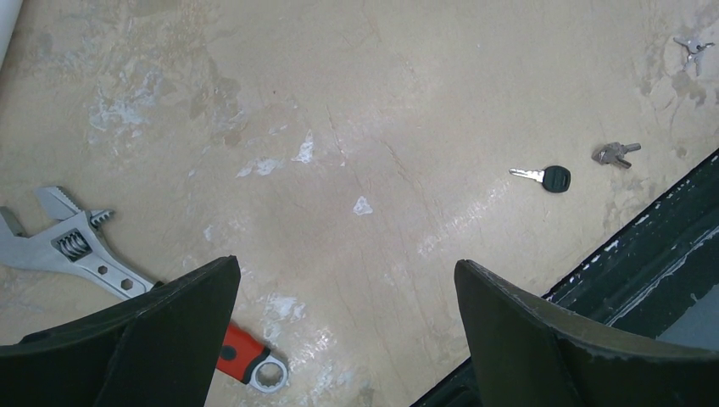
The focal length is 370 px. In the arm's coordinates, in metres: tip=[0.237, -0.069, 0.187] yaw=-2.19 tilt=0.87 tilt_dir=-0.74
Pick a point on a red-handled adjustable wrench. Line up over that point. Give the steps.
Red-handled adjustable wrench: at (68, 249)
Where the gripper would land: (325, 238)
Error right in the picture ≈ -0.196 m
Error up in the picture ≈ -0.007 m
Picture right, in the arm's axes = (cos(yaw), sin(yaw)) = (cos(-2.19), sin(-2.19)) = (-0.580, -0.814)
Picture up, in the arm's axes = (-sin(yaw), cos(yaw)) = (0.814, -0.580)
Move = error right · picture right + error up · picture up = -0.196 · (-0.580, -0.814) + (-0.007) · (0.814, -0.580) = (0.108, 0.164) m
Target = tip + move = (0.237, -0.069) + (0.108, 0.164) = (0.345, 0.095) m
Distance to move = √(0.108² + 0.164²) = 0.196 m
Lined up before the move (within 0.02 m)? 0.196 ≥ 0.02, so no
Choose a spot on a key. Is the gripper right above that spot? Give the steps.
Key: at (555, 175)
Where the gripper would land: (325, 238)
Error right in the picture ≈ 0.224 m
Error up in the picture ≈ 0.061 m
Picture right, in the arm's axes = (cos(yaw), sin(yaw)) = (cos(-2.19), sin(-2.19)) = (-0.580, -0.814)
Picture up, in the arm's axes = (-sin(yaw), cos(yaw)) = (0.814, -0.580)
Move = error right · picture right + error up · picture up = 0.224 · (-0.580, -0.814) + 0.061 · (0.814, -0.580) = (-0.080, -0.218) m
Target = tip + move = (0.237, -0.069) + (-0.080, -0.218) = (0.157, -0.287) m
Distance to move = √((-0.080)² + (-0.218)²) = 0.232 m
Lined up (within 0.02 m)? 0.232 ≥ 0.02, so no
